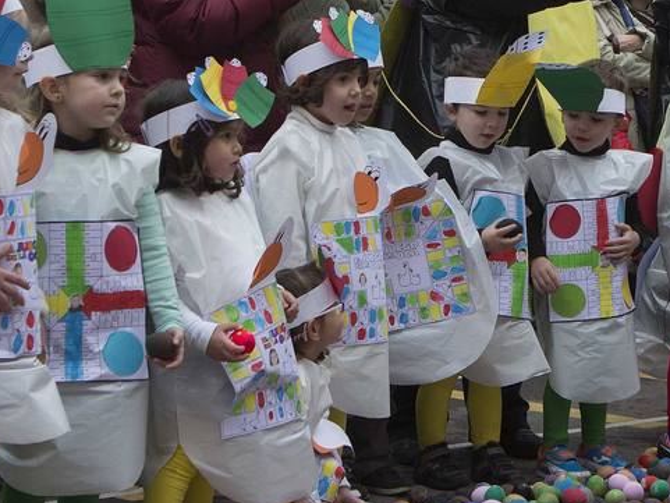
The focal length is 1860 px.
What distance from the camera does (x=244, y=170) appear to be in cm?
574

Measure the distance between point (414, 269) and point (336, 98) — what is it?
70 centimetres

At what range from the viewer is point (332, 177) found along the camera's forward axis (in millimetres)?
5887

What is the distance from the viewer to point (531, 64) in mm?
6459

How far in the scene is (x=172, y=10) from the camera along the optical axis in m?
5.94

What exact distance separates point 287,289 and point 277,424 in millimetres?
476

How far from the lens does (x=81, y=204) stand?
5.05 metres

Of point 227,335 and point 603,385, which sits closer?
point 227,335

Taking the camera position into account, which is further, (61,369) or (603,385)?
(603,385)

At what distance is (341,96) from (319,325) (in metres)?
0.76

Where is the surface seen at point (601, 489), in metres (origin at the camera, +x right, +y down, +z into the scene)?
(0.87, 0.78, 6.09)

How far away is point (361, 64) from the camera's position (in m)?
5.95

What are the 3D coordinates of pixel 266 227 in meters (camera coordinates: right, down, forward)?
(-0.21, -0.07, 5.79)

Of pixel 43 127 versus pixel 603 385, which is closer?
pixel 43 127

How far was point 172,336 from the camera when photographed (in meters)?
5.11

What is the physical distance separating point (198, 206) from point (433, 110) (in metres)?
1.65

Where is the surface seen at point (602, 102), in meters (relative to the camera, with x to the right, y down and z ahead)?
(0.97, -0.54, 6.66)

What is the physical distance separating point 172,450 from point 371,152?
4.18 feet

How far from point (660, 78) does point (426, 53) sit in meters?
1.51

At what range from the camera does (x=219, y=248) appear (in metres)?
5.38

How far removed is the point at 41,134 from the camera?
4.98 m
